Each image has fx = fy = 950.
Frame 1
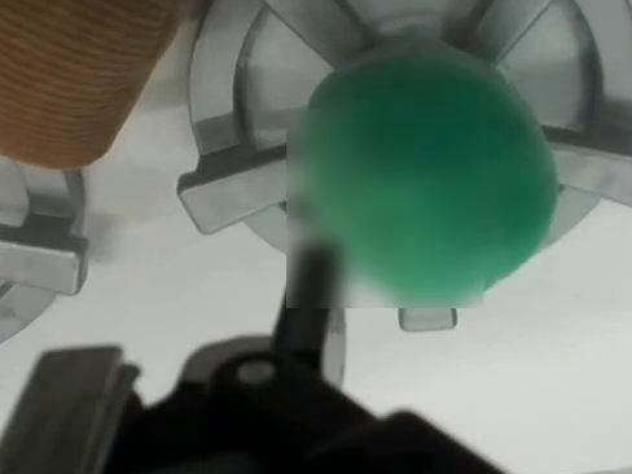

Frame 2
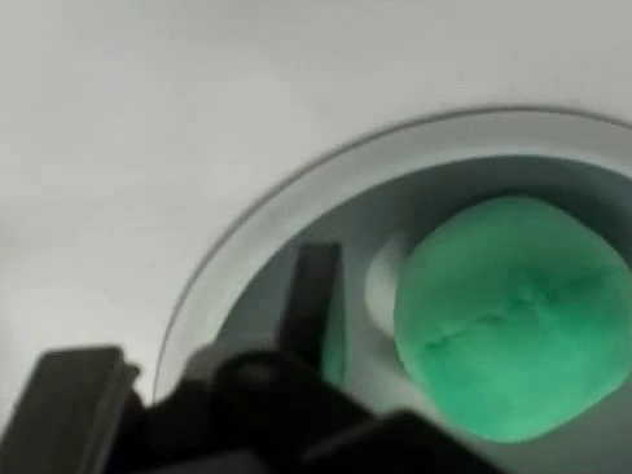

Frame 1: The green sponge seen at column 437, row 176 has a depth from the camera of 7.8 inches.
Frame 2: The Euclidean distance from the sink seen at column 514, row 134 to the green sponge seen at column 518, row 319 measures 1.6 inches.
